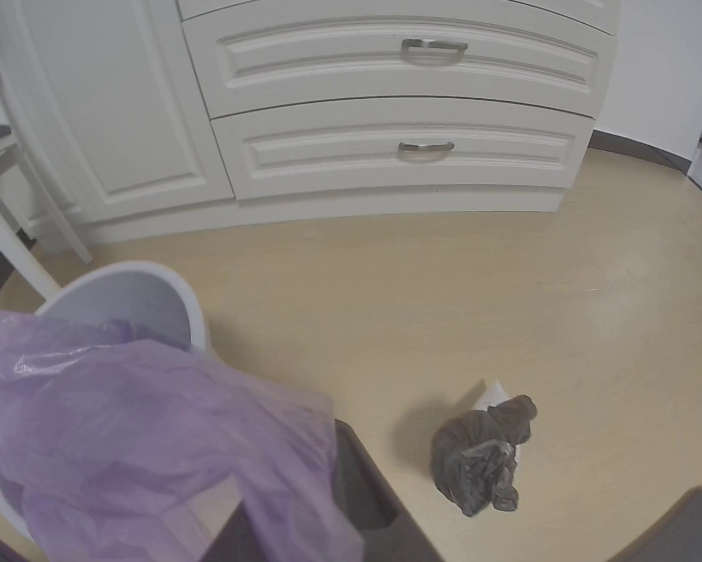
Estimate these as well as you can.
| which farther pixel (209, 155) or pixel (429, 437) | pixel (209, 155) |
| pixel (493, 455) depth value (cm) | 18 |
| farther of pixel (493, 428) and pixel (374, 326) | pixel (374, 326) |
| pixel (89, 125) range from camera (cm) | 36 |
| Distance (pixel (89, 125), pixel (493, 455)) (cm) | 81 |
